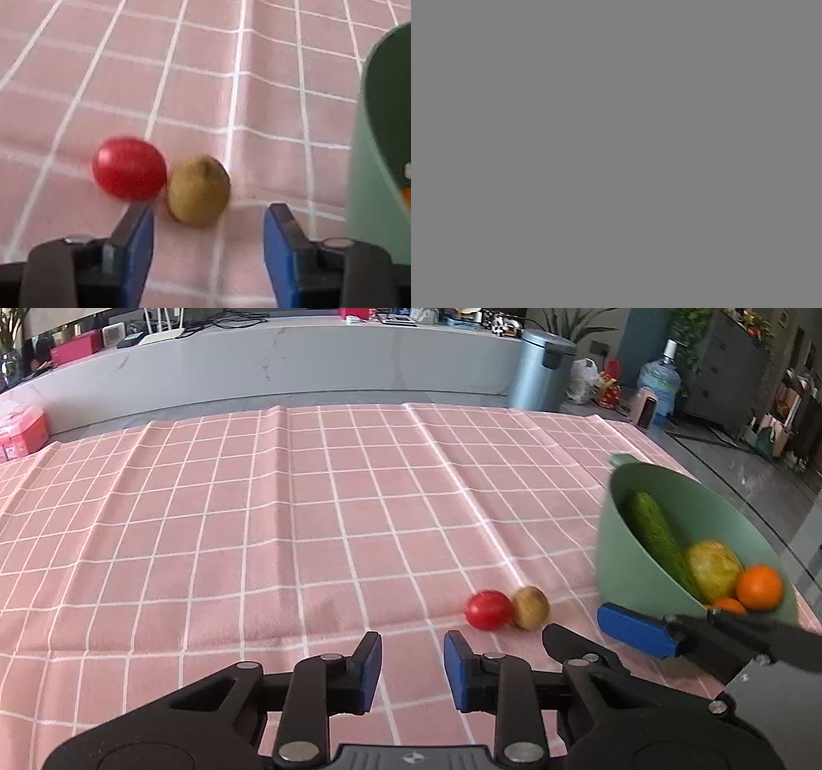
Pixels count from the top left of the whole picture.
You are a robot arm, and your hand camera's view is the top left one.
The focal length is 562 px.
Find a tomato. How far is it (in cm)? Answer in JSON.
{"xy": [130, 168], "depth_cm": 21.4}
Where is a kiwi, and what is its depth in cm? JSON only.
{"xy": [198, 189], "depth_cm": 20.7}
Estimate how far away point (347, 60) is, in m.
0.34
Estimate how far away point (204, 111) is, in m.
0.28
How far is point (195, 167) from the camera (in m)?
0.21
